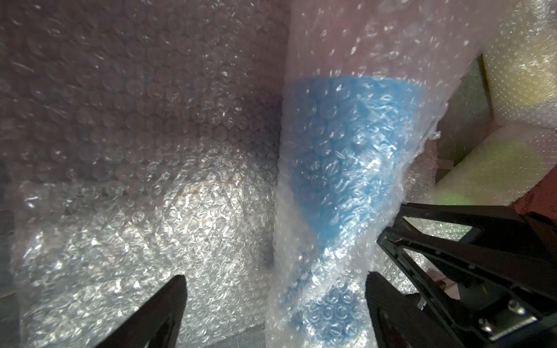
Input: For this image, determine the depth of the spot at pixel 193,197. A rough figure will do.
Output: Along the camera's viewing axis, the spot at pixel 193,197 is 0.15 meters out.
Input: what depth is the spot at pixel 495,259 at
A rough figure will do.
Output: From the viewpoint of this photo, the spot at pixel 495,259 is 0.11 meters away.
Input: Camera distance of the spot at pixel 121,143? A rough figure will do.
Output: Judging by eye, the spot at pixel 121,143 is 0.12 meters from the camera.
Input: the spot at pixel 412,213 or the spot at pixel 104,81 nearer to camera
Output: From the camera's viewpoint, the closer of the spot at pixel 412,213 and the spot at pixel 104,81 is the spot at pixel 104,81.
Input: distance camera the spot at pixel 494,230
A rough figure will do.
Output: From the viewpoint of this photo, the spot at pixel 494,230 is 0.14 meters away.
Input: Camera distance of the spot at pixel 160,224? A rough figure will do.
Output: The photo places the spot at pixel 160,224 at a depth of 0.14 meters.
